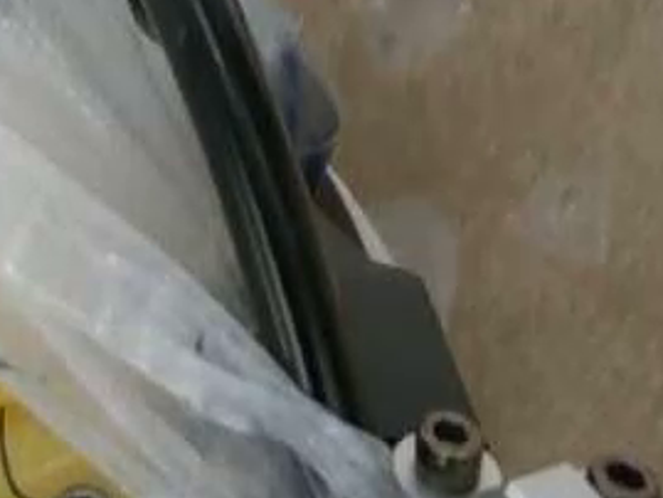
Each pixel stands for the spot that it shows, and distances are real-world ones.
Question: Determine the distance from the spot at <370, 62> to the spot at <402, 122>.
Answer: about 3.9 cm

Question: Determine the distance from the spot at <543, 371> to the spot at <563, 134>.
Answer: about 10.2 cm

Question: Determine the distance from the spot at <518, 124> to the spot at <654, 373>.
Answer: about 12.5 cm

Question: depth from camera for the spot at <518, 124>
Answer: about 48.0 cm

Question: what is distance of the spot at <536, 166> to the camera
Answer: about 47.1 cm

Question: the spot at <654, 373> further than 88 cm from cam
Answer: no

